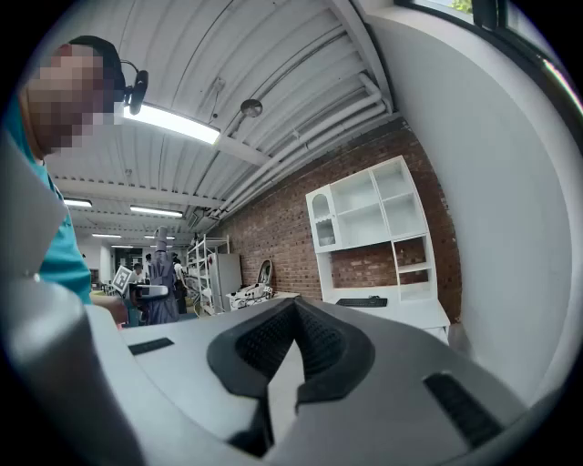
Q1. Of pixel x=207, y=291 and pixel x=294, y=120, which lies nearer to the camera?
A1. pixel x=294, y=120

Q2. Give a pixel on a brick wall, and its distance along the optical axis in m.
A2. x=278, y=227, 2.24 m

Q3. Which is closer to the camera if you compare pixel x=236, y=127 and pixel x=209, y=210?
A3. pixel x=236, y=127

